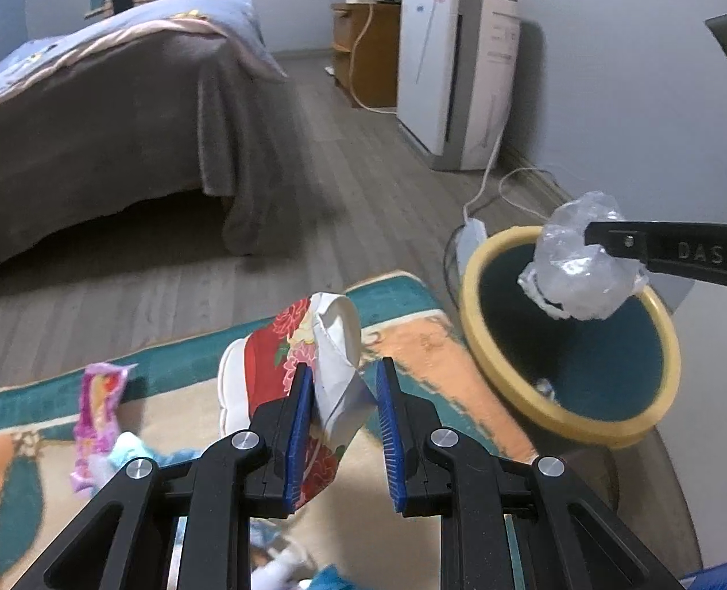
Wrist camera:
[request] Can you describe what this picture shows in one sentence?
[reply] A black two-fingered gripper is over a patterned rug with crumpled wrappers on it, while another gripper part at the right is by clear crumpled plastic over a round bin, with a bed in the background.
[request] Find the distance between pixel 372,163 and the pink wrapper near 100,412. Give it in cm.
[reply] roughly 97.9 cm
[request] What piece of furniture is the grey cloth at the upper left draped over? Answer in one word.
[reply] Bed
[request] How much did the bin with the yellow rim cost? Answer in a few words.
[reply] Can't tell from the photo.
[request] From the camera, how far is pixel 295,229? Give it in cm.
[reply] roughly 78.1 cm
